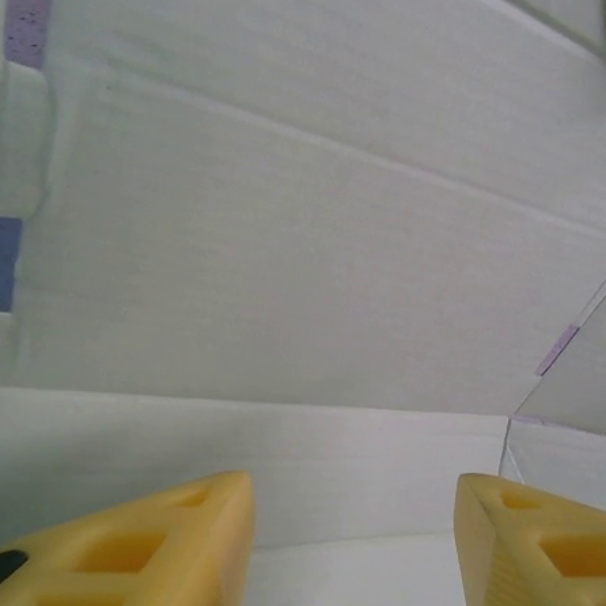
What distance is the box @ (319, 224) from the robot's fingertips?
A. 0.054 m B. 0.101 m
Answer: A.
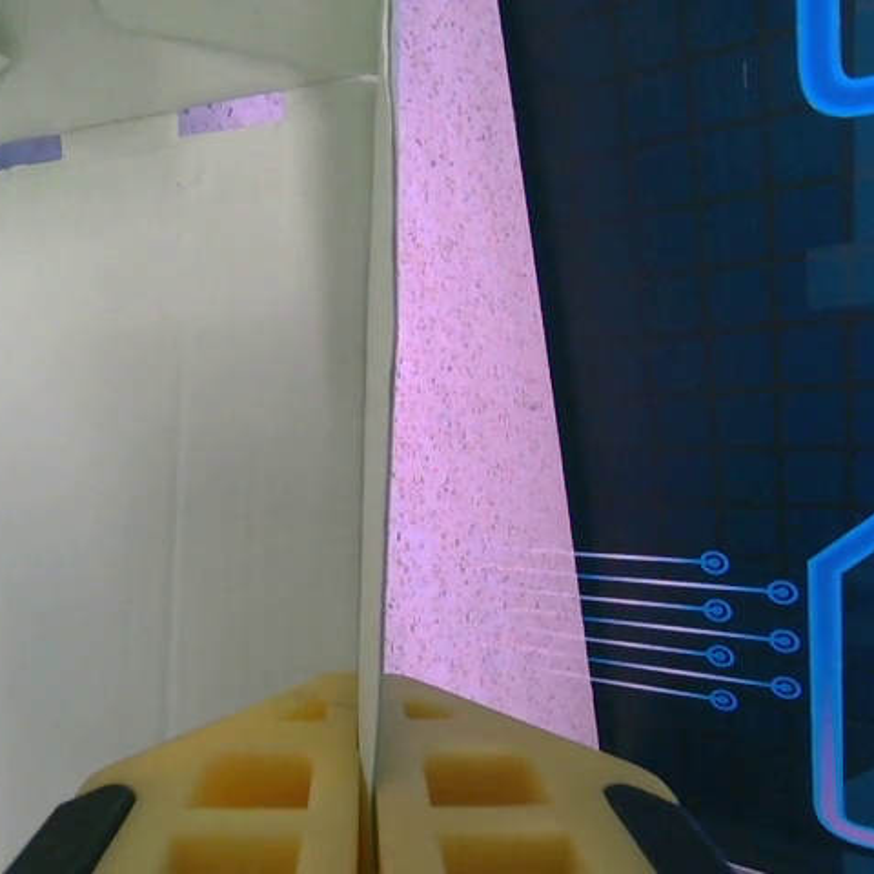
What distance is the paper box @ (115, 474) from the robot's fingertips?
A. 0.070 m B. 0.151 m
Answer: A.
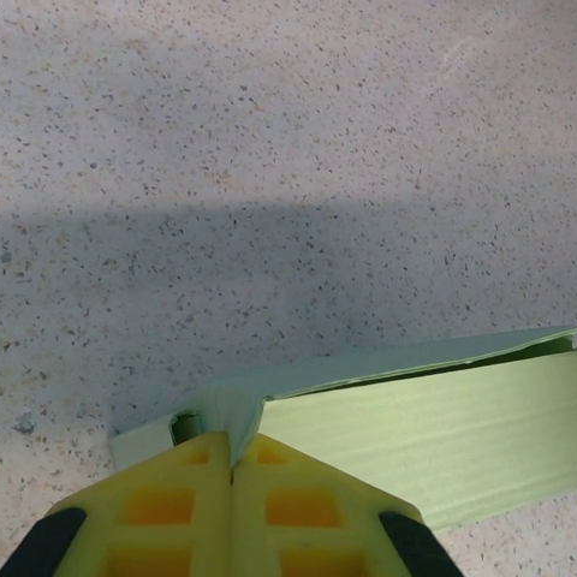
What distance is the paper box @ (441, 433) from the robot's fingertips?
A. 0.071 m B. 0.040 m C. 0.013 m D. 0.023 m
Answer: A.
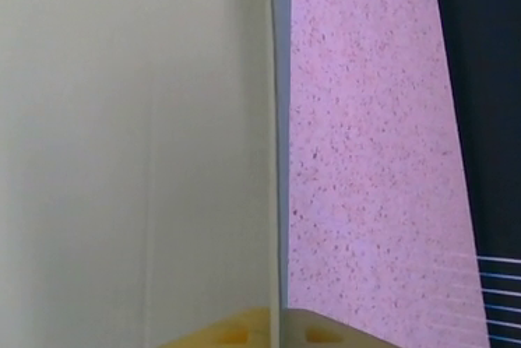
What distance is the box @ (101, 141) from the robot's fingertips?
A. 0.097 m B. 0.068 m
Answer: B.
